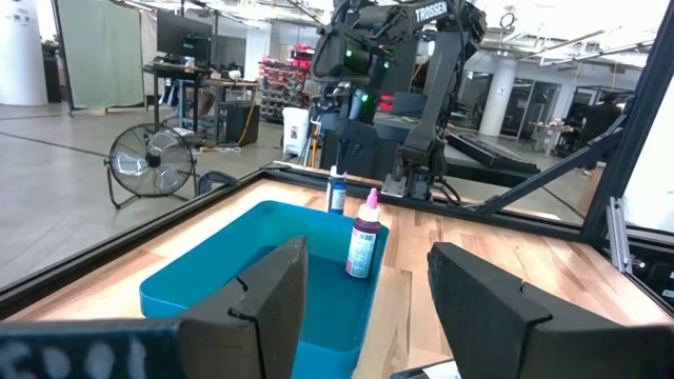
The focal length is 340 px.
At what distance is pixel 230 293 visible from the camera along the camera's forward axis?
0.220 ft

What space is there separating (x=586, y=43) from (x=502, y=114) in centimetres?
105.9

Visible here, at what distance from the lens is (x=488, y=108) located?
380.6cm

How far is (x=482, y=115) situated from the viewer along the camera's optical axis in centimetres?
387.5

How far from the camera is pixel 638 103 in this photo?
582mm

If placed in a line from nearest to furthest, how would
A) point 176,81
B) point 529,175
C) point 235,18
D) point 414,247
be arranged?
point 414,247
point 529,175
point 176,81
point 235,18

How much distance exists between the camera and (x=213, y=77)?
355.0 cm

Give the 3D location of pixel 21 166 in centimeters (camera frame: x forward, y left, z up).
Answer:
(230.8, 217.7, 17.9)

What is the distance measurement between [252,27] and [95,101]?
267.9cm

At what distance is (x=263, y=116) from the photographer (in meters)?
4.288

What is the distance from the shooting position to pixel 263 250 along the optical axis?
18.92 inches

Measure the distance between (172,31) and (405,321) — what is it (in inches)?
121.46

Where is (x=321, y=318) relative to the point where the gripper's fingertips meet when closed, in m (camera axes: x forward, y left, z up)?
(0.257, 0.030, -0.116)

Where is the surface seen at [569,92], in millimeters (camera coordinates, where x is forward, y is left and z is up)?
(3623, -2462, 1084)

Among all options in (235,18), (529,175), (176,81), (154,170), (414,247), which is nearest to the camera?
(414,247)

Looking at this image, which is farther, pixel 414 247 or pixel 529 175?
pixel 529 175

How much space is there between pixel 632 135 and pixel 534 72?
367.2 centimetres

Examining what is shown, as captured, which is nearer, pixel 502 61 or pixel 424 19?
pixel 424 19

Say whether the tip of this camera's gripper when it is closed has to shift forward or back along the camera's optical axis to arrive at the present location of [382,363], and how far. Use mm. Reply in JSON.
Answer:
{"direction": "forward", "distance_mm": 204}

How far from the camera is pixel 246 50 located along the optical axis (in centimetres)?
408.7

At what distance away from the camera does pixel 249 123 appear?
3526mm

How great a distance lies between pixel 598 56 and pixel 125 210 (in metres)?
4.491

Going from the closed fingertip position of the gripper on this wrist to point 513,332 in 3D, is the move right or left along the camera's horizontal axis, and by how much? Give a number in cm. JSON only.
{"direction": "right", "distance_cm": 2.3}

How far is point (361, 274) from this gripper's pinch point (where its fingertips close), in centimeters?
34.2

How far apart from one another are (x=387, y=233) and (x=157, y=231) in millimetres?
313

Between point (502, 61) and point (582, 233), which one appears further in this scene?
point (502, 61)

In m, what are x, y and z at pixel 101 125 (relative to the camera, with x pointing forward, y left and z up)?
(3.461, 2.443, 0.690)
